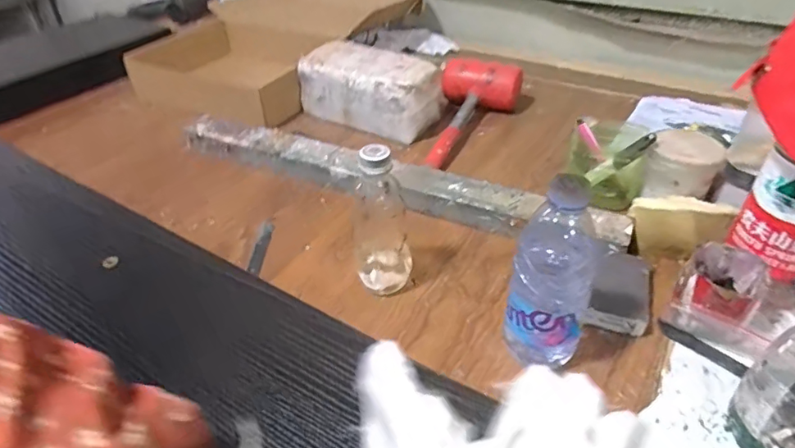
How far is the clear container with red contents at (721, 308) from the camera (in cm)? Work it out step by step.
Edges: (670, 302), (769, 342)
True size ≈ 10.5 cm
Size in pixels = √((769 - 670)² + (342 - 302)²) = 107 px
Focal length ≈ 520 px
Distance = focal length · true size / size in pixels = 520 · 10.5 / 107 = 51.0 cm
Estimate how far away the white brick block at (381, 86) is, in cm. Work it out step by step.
Edges: (297, 65), (443, 110)
True size ≈ 25.4 cm
Size in pixels = √((443 - 297)² + (110 - 65)²) = 153 px
Distance = focal length · true size / size in pixels = 520 · 25.4 / 153 = 86.3 cm
